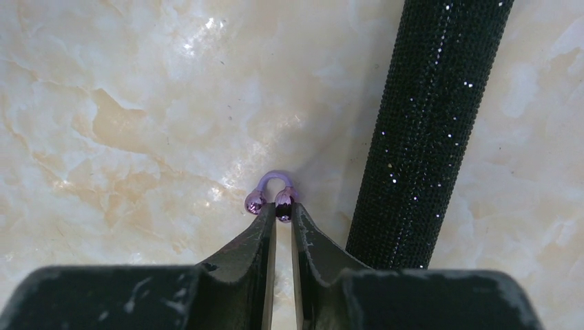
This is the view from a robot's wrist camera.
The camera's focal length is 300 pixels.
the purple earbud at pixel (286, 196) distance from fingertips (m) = 0.01
